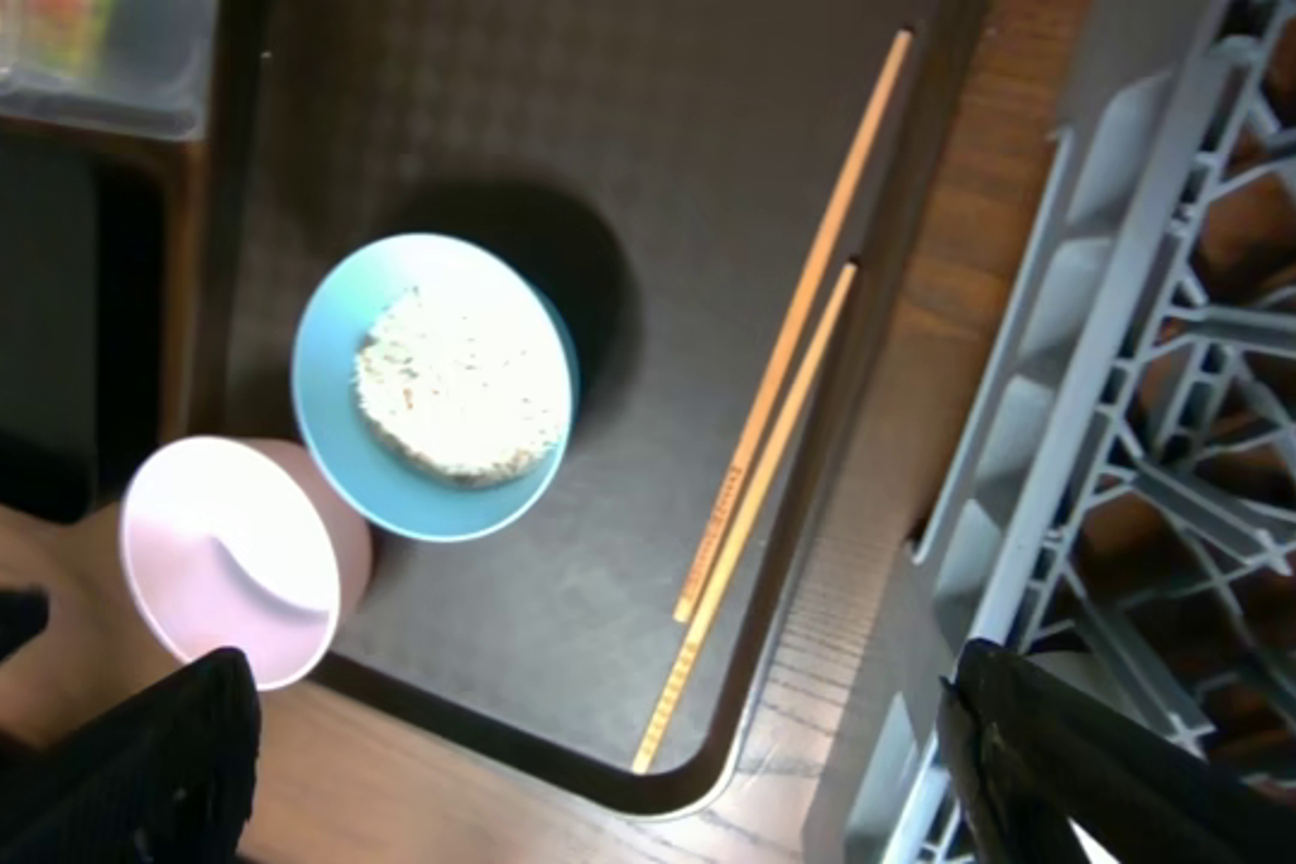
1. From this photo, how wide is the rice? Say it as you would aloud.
ninety-six millimetres
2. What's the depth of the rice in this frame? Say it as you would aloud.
three hundred thirty-two millimetres
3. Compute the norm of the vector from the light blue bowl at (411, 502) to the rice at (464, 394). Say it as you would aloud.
fifty-one millimetres
